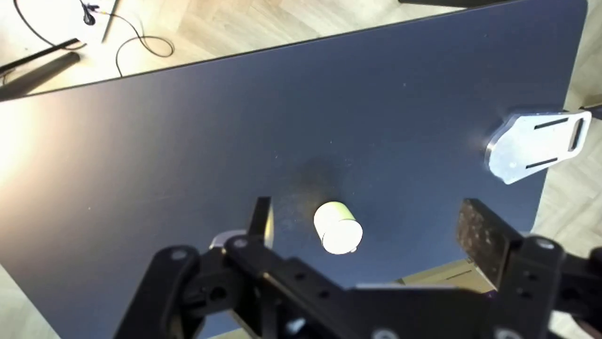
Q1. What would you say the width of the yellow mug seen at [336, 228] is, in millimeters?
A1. 85 millimeters

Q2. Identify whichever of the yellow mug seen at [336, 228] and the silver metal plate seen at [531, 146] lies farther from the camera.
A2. The silver metal plate

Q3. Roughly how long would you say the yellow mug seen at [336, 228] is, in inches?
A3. 4.8 inches

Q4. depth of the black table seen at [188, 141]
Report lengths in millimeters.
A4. 658 millimeters

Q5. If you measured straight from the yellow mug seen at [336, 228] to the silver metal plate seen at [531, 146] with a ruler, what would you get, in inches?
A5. 21.9 inches

